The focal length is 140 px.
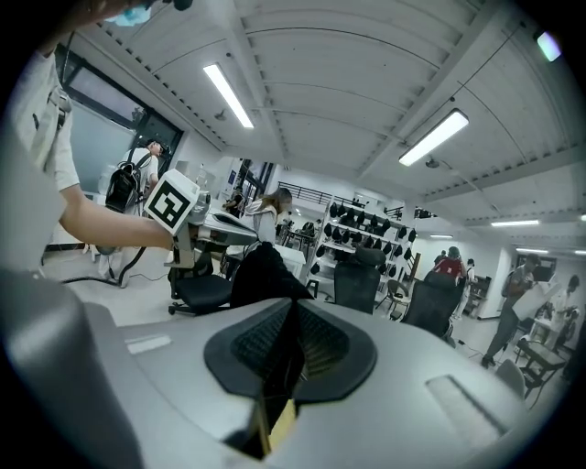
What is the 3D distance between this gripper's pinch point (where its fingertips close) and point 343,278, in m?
0.948

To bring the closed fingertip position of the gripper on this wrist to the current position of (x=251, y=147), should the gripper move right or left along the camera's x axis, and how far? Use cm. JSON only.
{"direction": "left", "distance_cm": 117.8}

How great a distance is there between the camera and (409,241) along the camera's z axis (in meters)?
2.379

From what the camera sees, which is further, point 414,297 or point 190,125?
point 190,125

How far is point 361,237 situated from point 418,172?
1784mm

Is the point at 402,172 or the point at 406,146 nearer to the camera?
the point at 406,146

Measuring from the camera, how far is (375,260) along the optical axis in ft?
3.199

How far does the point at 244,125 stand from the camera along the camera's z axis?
1797mm

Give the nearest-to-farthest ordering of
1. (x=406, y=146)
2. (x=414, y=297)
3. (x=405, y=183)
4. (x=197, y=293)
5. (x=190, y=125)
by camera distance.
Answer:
(x=197, y=293), (x=414, y=297), (x=406, y=146), (x=190, y=125), (x=405, y=183)

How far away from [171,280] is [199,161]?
321.7cm

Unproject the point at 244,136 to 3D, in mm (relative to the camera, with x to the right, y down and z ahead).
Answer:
(-1194, -2174, 2706)

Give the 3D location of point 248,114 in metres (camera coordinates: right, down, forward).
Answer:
(-0.685, -1.641, 1.563)

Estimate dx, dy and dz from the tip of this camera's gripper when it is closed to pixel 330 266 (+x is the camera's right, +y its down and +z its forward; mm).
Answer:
(641, 628, 2435)

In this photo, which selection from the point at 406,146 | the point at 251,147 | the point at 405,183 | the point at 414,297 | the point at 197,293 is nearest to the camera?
the point at 197,293

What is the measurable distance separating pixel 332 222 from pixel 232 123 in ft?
9.432

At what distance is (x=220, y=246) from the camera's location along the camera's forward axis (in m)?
0.253

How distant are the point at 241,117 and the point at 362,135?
187.3 cm

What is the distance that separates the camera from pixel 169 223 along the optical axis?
15.9 centimetres

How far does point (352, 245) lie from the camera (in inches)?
101.32

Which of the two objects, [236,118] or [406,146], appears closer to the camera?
[406,146]

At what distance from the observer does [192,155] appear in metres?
2.495

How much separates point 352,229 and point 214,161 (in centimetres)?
386.6

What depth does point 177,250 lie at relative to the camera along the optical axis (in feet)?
0.645

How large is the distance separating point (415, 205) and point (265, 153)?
4.015m

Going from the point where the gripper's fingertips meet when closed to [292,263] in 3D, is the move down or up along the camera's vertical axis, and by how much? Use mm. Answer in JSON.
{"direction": "down", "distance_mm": 358}

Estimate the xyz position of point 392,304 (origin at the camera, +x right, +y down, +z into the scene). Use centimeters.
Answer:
(213.5, 166.2, 250.5)

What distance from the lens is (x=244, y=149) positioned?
10.751ft
